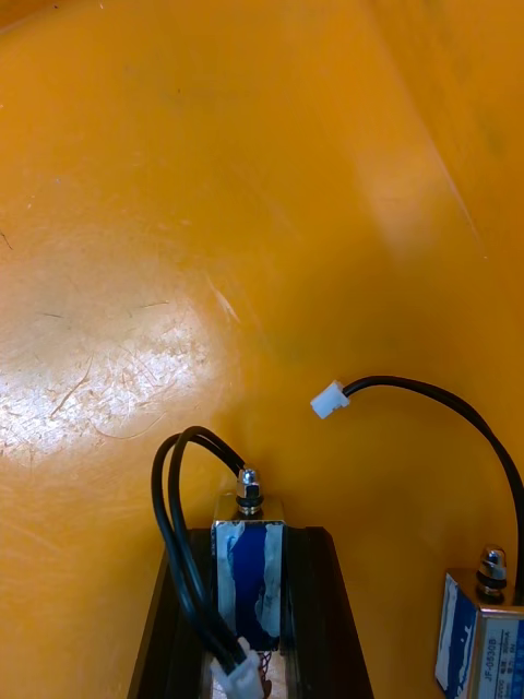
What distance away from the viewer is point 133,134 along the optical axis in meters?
0.105

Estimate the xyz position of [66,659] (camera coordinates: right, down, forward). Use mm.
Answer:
(-47, 80, 106)

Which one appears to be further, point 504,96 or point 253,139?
point 253,139

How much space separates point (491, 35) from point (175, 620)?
12.1 centimetres

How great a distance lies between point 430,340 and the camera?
0.348 feet

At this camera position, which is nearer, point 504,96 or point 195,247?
point 504,96

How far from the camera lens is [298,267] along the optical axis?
0.105m

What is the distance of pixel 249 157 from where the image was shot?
10.5 centimetres

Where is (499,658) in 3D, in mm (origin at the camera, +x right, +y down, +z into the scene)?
(54, 69, 92)

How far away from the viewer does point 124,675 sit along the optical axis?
10.6 centimetres

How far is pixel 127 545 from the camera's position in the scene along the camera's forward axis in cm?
10.6

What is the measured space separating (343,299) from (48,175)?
0.079 m

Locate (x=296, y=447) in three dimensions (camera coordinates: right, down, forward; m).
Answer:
(0.011, 0.027, 0.106)

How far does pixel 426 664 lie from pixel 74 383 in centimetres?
11.3

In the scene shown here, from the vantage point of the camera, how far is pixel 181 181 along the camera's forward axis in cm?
10.5

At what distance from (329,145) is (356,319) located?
4.3 cm

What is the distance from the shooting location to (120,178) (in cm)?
10.5

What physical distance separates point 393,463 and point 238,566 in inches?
1.76

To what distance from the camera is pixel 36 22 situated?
0.104 metres

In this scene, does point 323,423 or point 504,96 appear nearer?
point 504,96

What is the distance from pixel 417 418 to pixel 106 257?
8.7 centimetres
